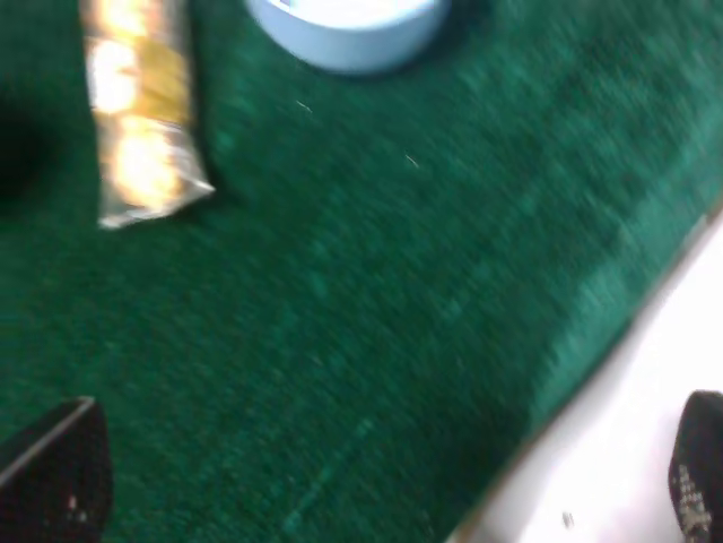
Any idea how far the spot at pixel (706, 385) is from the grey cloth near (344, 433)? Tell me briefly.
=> This photo doesn't show any grey cloth.
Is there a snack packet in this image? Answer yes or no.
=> yes
